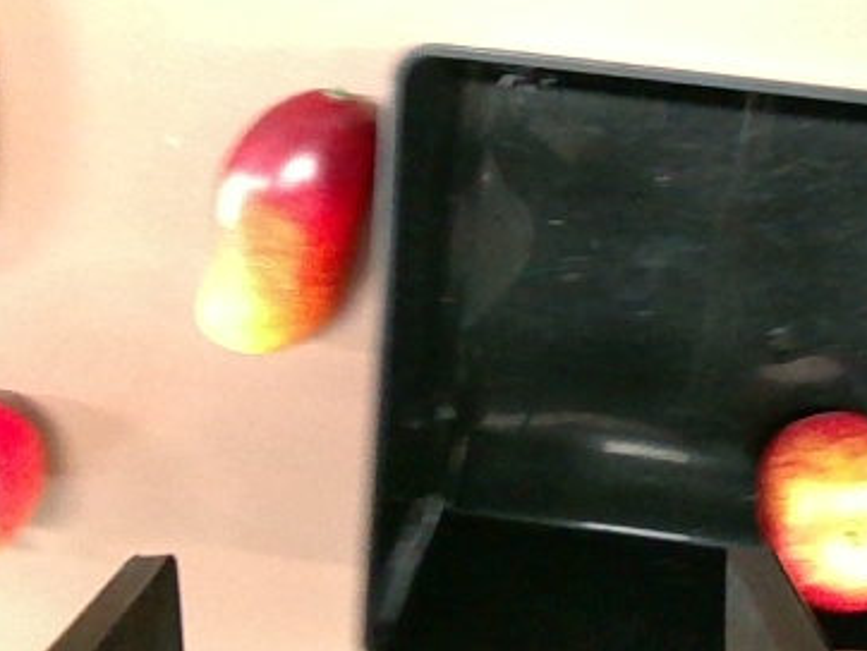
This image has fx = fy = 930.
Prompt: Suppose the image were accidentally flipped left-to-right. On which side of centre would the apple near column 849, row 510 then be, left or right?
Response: Left

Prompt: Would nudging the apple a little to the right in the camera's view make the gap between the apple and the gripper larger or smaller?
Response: Larger

